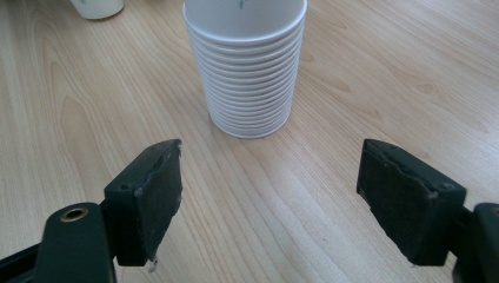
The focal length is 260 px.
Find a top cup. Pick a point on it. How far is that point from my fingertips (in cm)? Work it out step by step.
Where the fingertips would meet: pixel (269, 156), depth ≈ 11.2 cm
Top cup: pixel (241, 22), depth ≈ 12.6 cm
Ahead = object depth - fingertip depth = 12.6 - 11.2 = 1.4 cm
Right of the fingertips ≈ -1.2 cm
Down from the fingertips ≈ -6.5 cm
Distance = sqrt(ahead^2 + right^2 + down^2) = sqrt(1.4^2 + (-1.2)^2 + (-6.5)^2) = 6.8 cm
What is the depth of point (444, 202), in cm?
6.3
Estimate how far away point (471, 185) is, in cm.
18.5
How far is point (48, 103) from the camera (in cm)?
24.1
